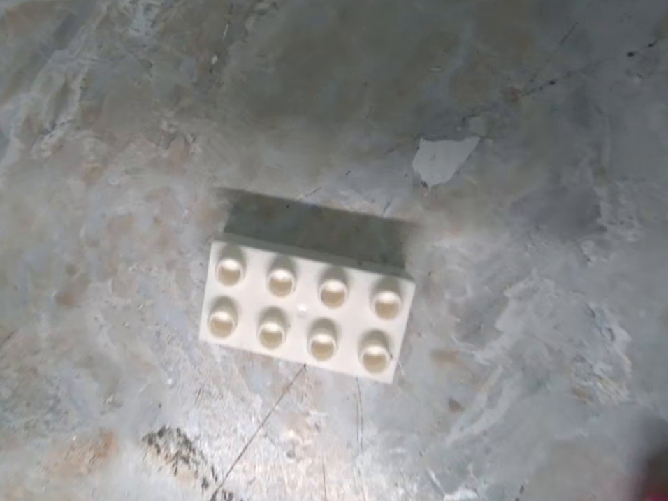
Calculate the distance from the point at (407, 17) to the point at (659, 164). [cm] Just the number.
8.5

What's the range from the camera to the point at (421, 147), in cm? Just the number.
15.8

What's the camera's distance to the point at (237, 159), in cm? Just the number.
15.3

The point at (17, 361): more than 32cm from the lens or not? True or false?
False.

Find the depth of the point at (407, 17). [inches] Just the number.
6.0

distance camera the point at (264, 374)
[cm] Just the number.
16.6

